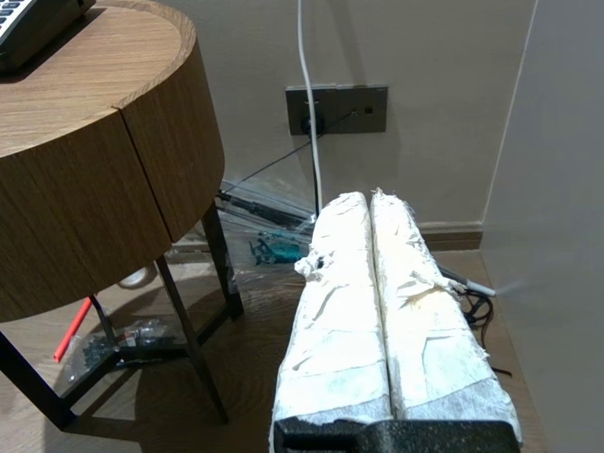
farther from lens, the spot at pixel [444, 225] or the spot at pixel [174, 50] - The spot at pixel [444, 225].
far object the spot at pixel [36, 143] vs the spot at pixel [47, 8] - The spot at pixel [47, 8].
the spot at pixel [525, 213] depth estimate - 71cm.
